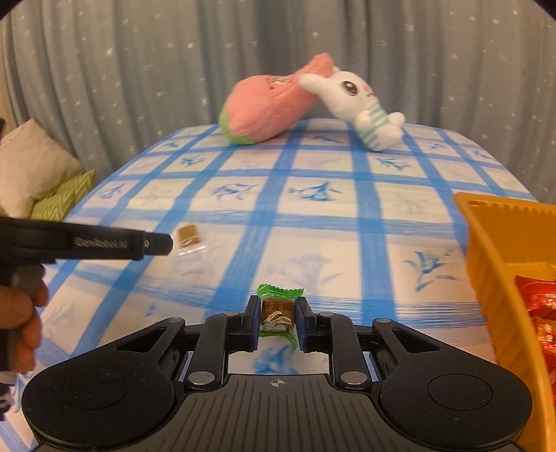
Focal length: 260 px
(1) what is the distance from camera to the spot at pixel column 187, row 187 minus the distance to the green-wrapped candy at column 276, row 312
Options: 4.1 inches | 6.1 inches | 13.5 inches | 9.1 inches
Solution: 9.1 inches
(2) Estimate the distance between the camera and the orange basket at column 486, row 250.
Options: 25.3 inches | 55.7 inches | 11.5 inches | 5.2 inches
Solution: 5.2 inches
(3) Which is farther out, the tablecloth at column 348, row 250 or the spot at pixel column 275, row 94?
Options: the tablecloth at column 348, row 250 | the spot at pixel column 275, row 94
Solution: the spot at pixel column 275, row 94
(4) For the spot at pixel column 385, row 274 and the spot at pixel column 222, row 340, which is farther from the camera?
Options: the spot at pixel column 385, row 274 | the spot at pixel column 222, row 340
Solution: the spot at pixel column 385, row 274
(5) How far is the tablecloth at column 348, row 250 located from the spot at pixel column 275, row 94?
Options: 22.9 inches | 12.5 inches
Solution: 12.5 inches
